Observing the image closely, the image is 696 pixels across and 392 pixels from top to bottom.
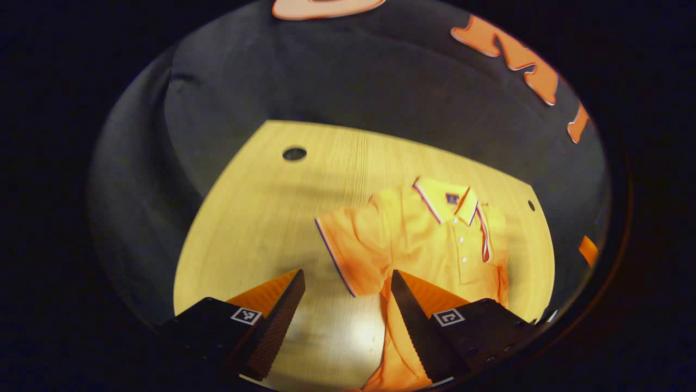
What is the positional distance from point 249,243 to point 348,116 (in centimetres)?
38.7

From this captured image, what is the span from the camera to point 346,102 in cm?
35.6

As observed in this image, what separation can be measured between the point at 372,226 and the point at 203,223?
0.292 metres

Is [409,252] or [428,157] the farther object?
[428,157]

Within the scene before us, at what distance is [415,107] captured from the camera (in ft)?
1.111

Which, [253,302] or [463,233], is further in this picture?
[463,233]

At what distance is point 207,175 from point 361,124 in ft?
1.652

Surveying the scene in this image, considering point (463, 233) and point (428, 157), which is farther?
point (428, 157)

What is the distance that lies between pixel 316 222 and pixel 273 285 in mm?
153

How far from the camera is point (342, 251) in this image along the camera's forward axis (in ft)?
0.768

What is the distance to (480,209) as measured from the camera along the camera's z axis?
0.307 metres

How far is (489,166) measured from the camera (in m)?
0.447

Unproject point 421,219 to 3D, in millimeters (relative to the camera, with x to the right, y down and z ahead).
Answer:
(128, 40, 283)

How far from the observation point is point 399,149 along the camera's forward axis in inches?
16.66

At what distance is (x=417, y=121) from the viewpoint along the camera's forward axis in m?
0.376

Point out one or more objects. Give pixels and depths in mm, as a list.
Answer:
- wooden table (244, 218): 245 mm
- orange polo shirt (429, 239): 257 mm

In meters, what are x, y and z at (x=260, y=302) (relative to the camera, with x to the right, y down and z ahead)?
(-0.057, 0.076, 0.083)

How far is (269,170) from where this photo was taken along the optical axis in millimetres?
320
